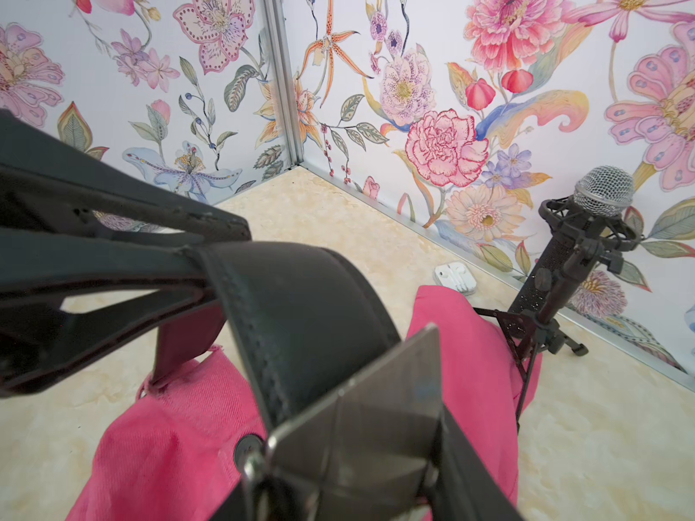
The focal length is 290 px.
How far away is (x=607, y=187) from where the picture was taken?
0.273 m

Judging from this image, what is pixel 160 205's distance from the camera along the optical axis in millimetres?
89

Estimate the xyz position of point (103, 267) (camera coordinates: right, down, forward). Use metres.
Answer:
(-0.060, 0.001, 0.076)

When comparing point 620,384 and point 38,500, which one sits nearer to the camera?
point 38,500

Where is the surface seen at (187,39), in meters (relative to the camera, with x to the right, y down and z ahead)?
(-0.303, -0.394, 0.558)

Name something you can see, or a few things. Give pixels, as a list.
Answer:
- dark button (247, 448)
- trousers (173, 429)

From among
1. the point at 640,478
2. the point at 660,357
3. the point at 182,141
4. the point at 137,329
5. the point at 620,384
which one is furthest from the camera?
the point at 182,141

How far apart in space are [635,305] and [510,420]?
270 millimetres

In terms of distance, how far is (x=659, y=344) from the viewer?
1.282 ft

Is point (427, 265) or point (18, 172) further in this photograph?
point (427, 265)

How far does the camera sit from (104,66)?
502 millimetres

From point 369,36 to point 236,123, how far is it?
0.370 metres

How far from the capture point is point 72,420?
1.232 feet

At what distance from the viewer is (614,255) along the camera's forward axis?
245 millimetres

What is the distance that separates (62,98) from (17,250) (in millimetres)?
619

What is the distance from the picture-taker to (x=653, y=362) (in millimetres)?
384

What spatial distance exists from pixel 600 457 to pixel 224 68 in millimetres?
858

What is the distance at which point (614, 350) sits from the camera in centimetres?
39.2
